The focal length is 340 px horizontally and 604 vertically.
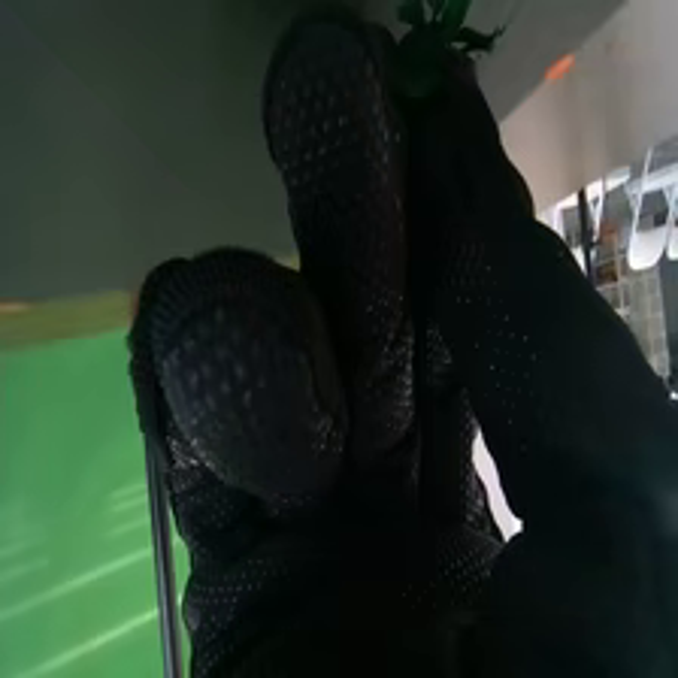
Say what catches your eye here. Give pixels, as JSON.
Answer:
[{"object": "green leafy sprig", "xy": [446, 22]}]

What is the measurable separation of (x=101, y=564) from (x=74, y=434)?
24.5 cm

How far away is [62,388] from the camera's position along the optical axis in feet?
3.440

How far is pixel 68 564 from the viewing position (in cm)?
103.1

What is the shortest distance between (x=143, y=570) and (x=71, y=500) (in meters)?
0.246

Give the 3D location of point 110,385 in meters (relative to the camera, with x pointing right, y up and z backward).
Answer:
(-0.751, -0.089, -1.099)

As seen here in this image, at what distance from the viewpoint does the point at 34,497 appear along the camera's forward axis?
100.8cm

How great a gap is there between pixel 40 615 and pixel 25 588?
61 mm

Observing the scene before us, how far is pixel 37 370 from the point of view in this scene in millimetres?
1029

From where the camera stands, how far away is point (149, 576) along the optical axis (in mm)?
1121

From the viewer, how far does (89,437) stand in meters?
1.071

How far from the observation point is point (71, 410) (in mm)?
1056

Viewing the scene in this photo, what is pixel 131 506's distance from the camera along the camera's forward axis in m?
1.110

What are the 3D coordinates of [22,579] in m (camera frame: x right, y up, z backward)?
(-0.926, -0.395, -0.985)

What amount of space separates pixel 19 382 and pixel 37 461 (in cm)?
14.2
